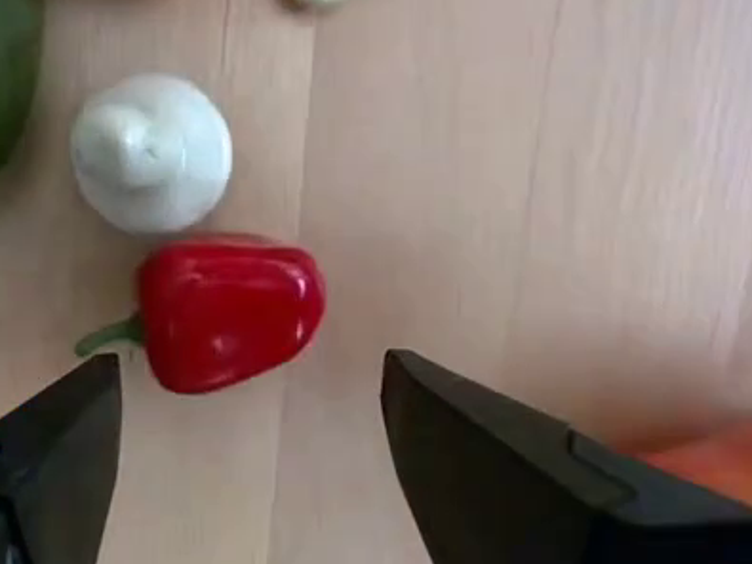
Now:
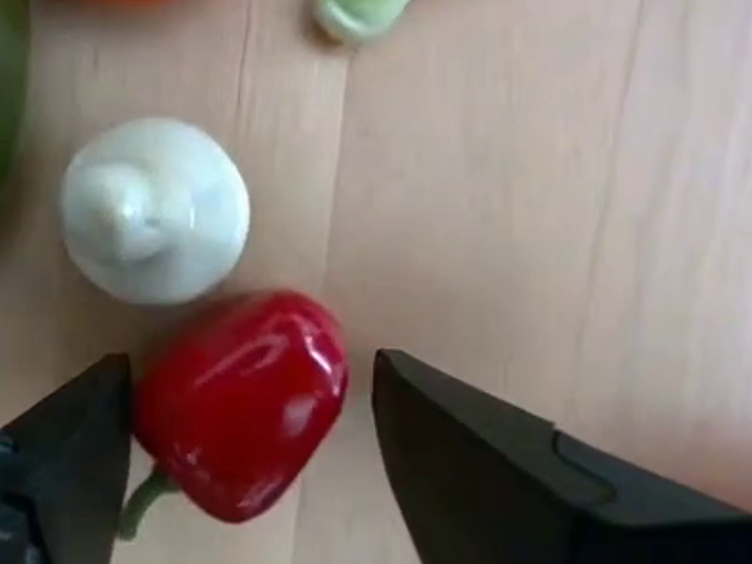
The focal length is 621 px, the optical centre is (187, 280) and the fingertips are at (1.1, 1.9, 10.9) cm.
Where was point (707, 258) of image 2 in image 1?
[625, 193]
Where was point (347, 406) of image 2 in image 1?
[322, 330]
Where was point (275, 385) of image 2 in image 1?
[258, 309]
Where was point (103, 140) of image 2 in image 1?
[108, 91]
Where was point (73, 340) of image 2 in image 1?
[80, 276]
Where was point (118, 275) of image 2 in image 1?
[122, 205]
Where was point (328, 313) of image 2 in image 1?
[305, 251]
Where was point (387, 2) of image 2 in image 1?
out of view
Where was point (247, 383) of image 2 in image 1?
[232, 302]
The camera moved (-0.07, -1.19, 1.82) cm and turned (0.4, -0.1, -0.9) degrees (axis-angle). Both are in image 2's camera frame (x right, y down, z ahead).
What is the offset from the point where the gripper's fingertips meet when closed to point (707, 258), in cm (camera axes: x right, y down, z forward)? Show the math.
In image 1: (625, 193)
Lens distortion: small
Corrected for the turn = (625, 193) rotated by (-0.4, 0.1, 0.9) degrees = (628, 204)
Disparity in x = 628 - 707 = -79 px
Pixels from centre = 628 - 187 = 441 px
Depth = (focal length * move right - pixels from centre * move ahead) / disparity = (621 * (-0.07) - 441 * 1.82) / (-79) = (-43.47 - 802.62) / (-79) = -846.09 / (-79) = 10.7 cm
Right of the camera = (x - centre x) * depth / focal length = (707 - 187) * 10.7 / 621 = 9.0 cm
Down from the camera = (y - centre y) * depth / focal length = (258 - 280) * 10.7 / 621 = -0.4 cm
From the fingertips = (right, down, depth) - fingertips = (9.0, -0.4, 10.7) - (1.1, 1.9, 10.9) = (7.9, -2.3, -0.2) cm
Would the fingertips close on that exact spot? no
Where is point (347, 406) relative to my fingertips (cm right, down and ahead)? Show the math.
In image 1: (322, 330)
Lens distortion: small
Corrected for the turn = (322, 330) rotated by (-0.4, 0.1, 0.9) degrees = (322, 337)
Disparity in y = 337 - 406 = -69 px
Pixels from centre = 337 - 280 = 57 px
Depth = (focal length * move down - pixels from centre * move ahead) / disparity = (621 * (-1.19) - 57 * 1.82) / (-69) = (-738.99 - 103.74) / (-69) = -842.73 / (-69) = 12.2 cm
Right of the camera = (x - centre x) * depth / focal length = (347 - 187) * 12.2 / 621 = 3.1 cm
Down from the camera = (y - centre y) * depth / focal length = (406 - 280) * 12.2 / 621 = 2.5 cm
From the fingertips = (right, down, depth) - fingertips = (3.1, 2.5, 12.2) - (1.1, 1.9, 10.9) = (2.0, 0.6, 1.3) cm
Would the fingertips close on that exact spot? maybe
